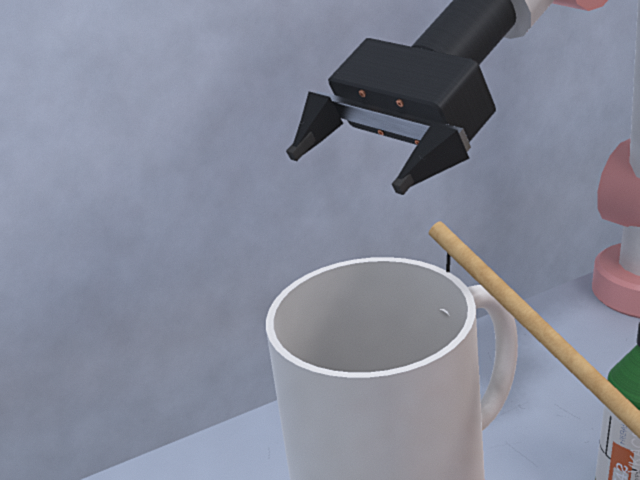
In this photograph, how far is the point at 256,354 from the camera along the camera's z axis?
4.161ft

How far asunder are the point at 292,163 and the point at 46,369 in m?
0.30

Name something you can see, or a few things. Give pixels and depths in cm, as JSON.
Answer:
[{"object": "mug", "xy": [392, 405], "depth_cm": 46.9}]

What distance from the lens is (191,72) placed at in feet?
3.60

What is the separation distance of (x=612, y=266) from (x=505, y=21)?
0.43 metres

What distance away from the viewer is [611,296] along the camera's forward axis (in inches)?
47.18

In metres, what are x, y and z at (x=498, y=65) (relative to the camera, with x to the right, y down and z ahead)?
(0.192, -0.188, 1.340)

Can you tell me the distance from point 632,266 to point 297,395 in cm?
78.0

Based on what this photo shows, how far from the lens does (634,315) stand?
118.8 cm

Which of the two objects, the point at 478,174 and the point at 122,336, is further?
the point at 478,174

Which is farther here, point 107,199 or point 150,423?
point 150,423

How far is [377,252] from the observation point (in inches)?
52.20

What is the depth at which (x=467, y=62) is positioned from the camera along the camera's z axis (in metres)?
0.80

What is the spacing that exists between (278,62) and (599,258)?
37.1cm

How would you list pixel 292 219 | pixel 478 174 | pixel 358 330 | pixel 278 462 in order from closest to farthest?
pixel 358 330, pixel 278 462, pixel 292 219, pixel 478 174

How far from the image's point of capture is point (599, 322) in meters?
1.18

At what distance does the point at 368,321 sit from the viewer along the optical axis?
547 millimetres

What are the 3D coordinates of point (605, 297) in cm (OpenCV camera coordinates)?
(27.6, 5.6, 120.6)
